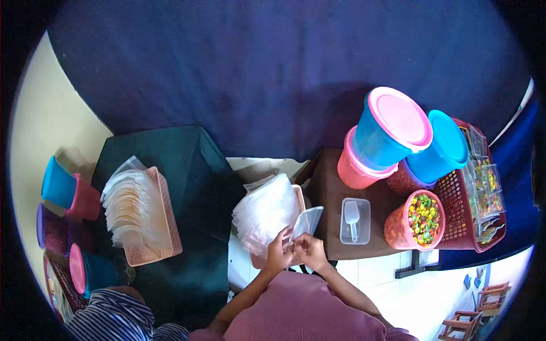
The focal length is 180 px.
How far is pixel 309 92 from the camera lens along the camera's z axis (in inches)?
20.54

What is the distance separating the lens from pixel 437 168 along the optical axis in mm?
424

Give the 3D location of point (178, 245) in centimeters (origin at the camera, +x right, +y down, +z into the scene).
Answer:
(-30.6, 24.7, 43.3)

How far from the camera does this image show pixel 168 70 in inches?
17.04

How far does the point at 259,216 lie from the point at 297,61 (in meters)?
0.543

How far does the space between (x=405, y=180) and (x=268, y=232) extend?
560 millimetres

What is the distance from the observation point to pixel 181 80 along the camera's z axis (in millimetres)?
468

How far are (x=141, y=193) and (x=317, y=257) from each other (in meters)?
0.500

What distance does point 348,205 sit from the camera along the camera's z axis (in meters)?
0.597

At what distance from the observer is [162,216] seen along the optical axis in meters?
0.410

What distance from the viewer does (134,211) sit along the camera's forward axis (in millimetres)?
344

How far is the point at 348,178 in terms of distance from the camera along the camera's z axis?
66.1 centimetres

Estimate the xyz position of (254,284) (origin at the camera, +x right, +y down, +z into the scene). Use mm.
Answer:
(-54, 281, 338)

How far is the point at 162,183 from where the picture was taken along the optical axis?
1.705 feet

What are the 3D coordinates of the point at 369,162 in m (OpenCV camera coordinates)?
(0.281, -0.007, 0.481)

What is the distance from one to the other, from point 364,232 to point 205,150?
2.419 ft
